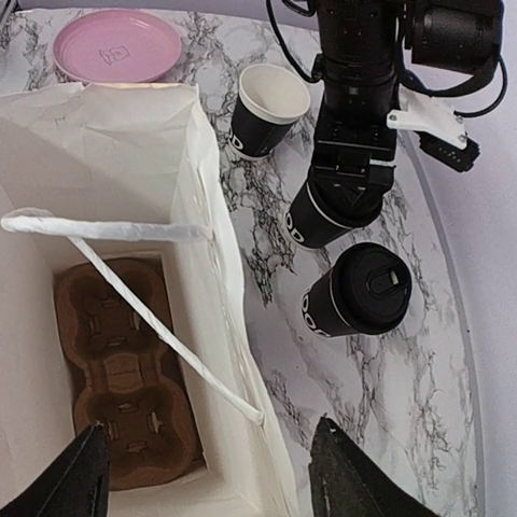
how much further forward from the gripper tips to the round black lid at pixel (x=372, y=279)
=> That'd be 21.4 cm.
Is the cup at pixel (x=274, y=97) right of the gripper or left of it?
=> From what I can see, right.
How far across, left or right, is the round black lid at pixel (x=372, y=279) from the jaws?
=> Just about 15.2 cm to the right.
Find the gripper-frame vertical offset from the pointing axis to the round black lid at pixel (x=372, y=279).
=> The gripper should go 7.1 cm down.
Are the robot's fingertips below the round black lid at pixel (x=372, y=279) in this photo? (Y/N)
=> Y.
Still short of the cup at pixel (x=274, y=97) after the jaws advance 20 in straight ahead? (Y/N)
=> N.
